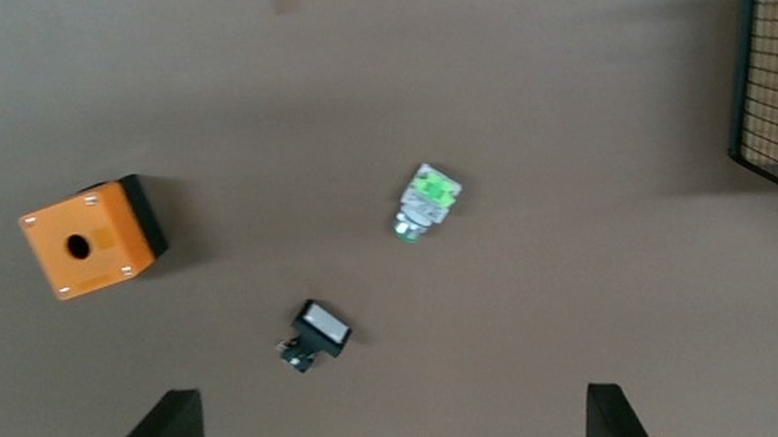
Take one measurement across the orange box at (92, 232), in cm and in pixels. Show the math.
Real span ≈ 7.7 cm
Edges: (77, 195), (114, 283)
Apparent span = √((114 - 77)² + (283 - 195)²) = 95 px
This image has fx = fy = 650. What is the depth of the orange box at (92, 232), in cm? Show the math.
Distance = focal length × real span / apparent span = 650 × 7.7 / 95 = 52.7 cm
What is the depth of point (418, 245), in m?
0.578
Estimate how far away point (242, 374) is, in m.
0.612
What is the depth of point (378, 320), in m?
0.596
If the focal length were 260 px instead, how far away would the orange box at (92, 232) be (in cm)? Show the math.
Distance = focal length × real span / apparent span = 260 × 7.7 / 95 = 21.1 cm
